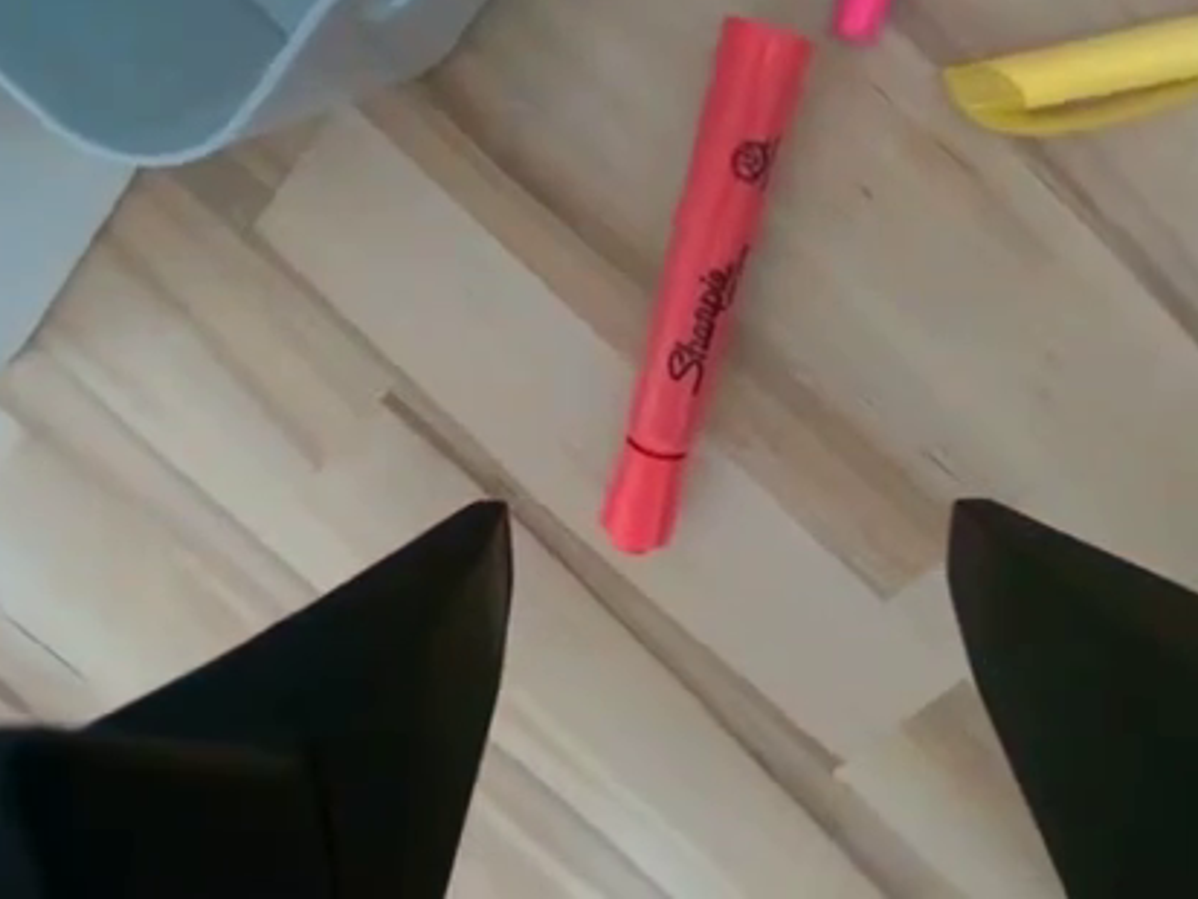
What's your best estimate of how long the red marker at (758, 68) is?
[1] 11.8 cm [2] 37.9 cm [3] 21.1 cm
[1] 11.8 cm
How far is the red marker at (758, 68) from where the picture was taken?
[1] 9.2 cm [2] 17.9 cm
[2] 17.9 cm
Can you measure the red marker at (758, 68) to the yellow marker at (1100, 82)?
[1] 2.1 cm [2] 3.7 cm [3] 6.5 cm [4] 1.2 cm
[3] 6.5 cm
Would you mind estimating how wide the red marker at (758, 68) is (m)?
0.016 m
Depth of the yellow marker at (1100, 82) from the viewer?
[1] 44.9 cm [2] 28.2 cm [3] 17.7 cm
[3] 17.7 cm
